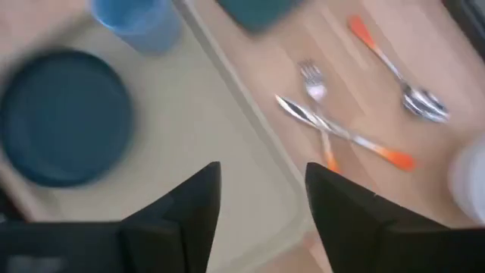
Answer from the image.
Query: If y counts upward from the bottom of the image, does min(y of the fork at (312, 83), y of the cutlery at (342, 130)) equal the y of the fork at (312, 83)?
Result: no
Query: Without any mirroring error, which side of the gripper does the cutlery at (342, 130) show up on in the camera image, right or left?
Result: right
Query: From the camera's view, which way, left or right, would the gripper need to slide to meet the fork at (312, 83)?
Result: right
